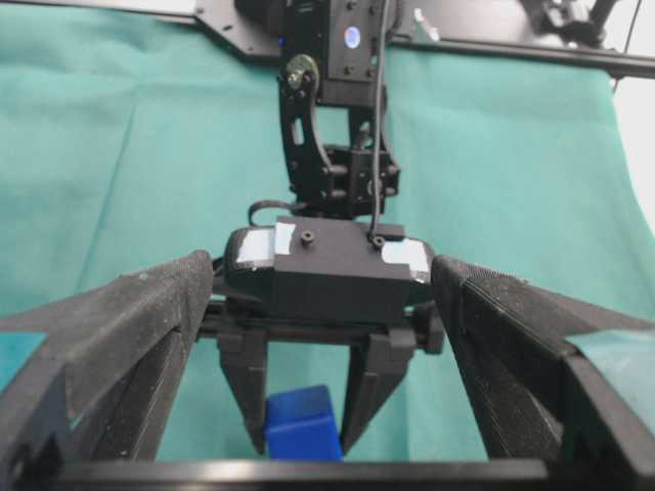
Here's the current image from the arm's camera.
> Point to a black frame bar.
x=429, y=42
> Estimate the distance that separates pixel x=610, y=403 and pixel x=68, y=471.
Roughly 2.9 inches
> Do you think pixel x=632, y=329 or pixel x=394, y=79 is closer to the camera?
Pixel x=632, y=329
